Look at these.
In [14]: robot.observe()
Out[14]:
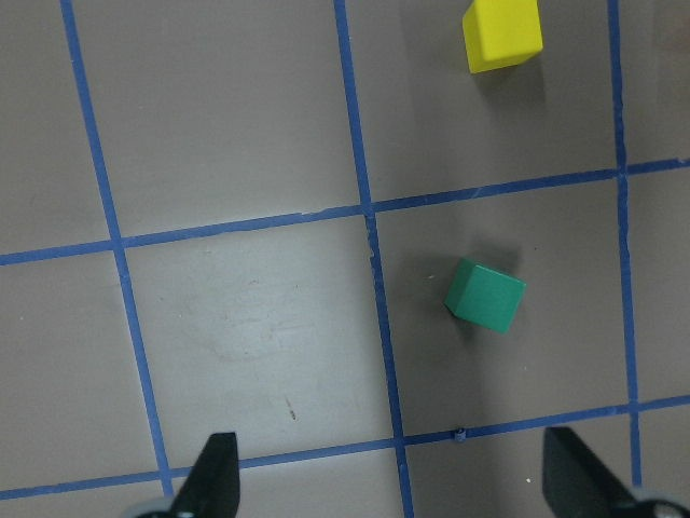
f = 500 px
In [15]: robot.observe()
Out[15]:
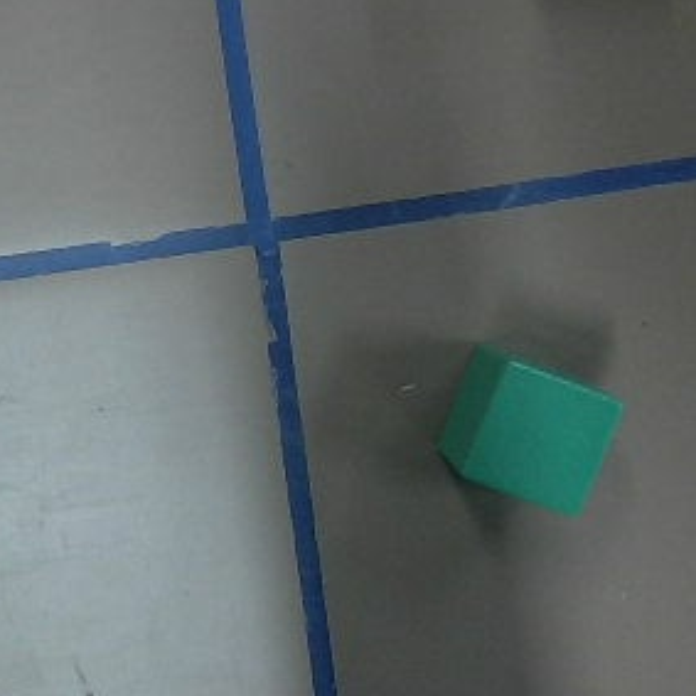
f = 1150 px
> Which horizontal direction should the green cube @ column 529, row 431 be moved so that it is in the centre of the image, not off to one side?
left
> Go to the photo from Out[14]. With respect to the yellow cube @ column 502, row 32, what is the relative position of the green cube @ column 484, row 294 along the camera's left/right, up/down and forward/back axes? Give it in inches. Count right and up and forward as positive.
-0.2, -8.4, +1.3
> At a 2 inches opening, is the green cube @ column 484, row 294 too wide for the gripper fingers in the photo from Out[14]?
yes
